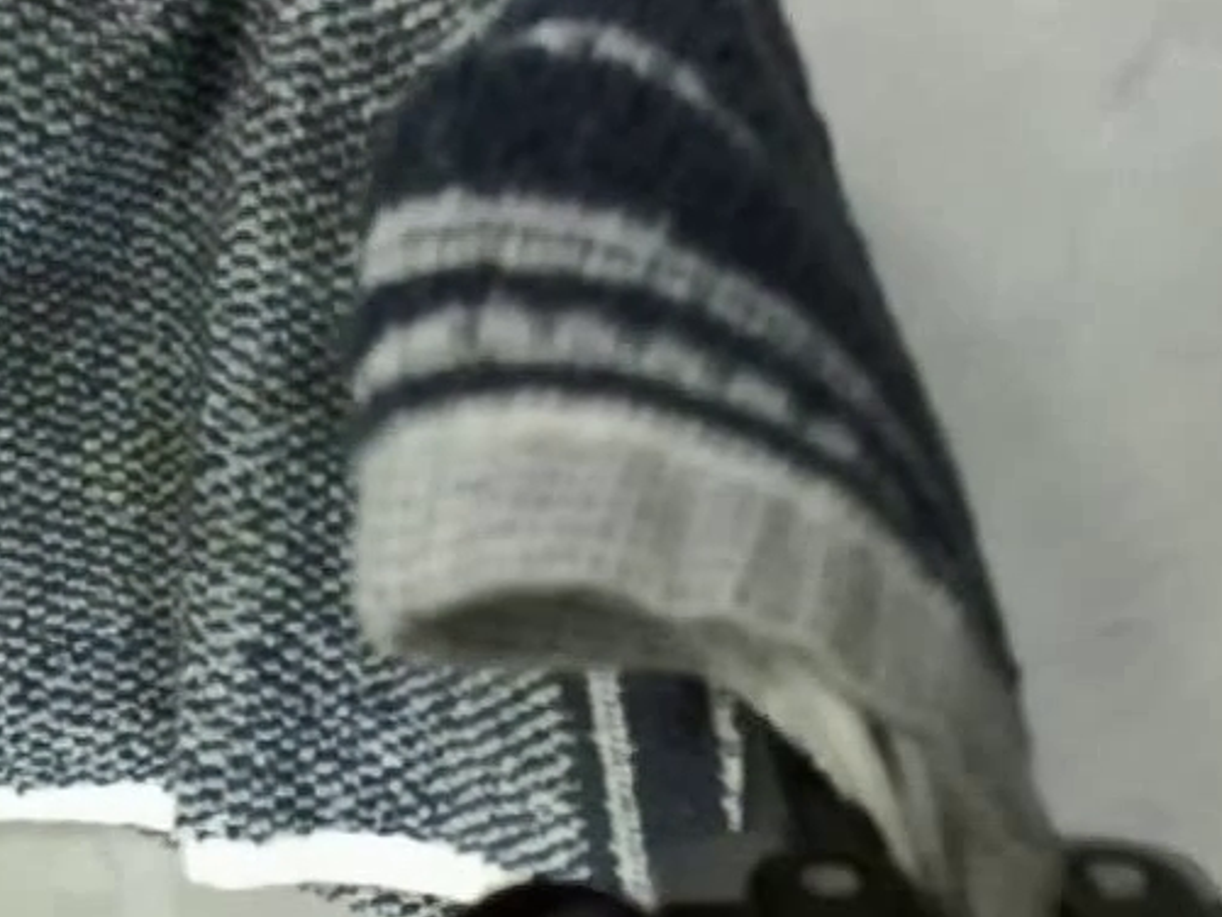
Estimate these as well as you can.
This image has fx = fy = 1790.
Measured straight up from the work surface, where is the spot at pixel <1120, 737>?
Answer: 0 millimetres
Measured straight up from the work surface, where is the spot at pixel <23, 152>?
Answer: 17 millimetres
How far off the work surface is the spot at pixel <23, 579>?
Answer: 21 millimetres
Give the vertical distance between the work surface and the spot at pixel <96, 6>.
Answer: 15 millimetres
